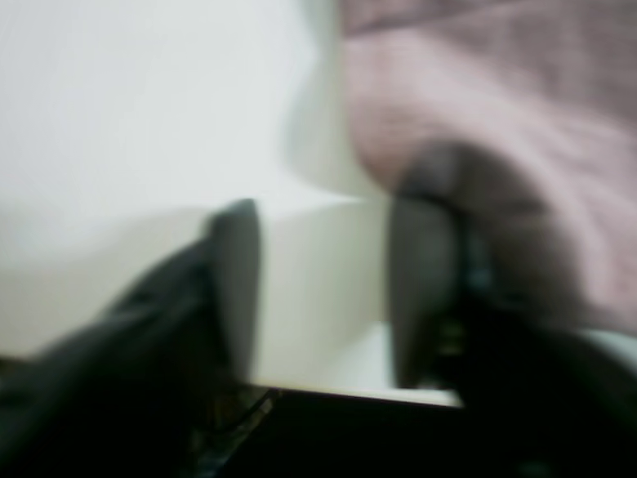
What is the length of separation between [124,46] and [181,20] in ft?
0.069

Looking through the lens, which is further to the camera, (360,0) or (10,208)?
(10,208)

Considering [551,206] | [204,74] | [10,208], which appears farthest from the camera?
[10,208]

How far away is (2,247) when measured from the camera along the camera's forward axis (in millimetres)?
169

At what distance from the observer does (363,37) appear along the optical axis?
0.107 meters

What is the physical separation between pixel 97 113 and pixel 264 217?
0.065 m

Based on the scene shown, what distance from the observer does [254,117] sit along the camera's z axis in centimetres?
12.2

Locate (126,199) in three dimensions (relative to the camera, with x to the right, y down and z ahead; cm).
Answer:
(-6.0, -1.2, 14.3)

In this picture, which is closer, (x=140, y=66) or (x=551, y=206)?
(x=551, y=206)

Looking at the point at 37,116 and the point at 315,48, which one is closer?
the point at 315,48

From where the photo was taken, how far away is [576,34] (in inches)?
3.89

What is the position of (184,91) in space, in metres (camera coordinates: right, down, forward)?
(-0.038, -0.042, 0.129)

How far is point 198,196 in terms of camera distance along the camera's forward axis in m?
0.132

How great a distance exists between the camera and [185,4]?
12.4cm

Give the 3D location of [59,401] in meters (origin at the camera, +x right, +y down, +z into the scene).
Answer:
(-0.034, 0.022, 0.059)

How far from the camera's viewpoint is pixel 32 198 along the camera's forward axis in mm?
159

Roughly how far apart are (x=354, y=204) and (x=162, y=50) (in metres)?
0.071

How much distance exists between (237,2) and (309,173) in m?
0.048

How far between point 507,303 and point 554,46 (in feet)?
0.202

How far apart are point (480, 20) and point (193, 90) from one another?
7.7 centimetres

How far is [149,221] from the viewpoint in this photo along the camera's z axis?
0.141m

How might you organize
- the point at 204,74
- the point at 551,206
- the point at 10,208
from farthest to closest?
the point at 10,208
the point at 204,74
the point at 551,206

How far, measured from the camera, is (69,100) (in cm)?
14.5
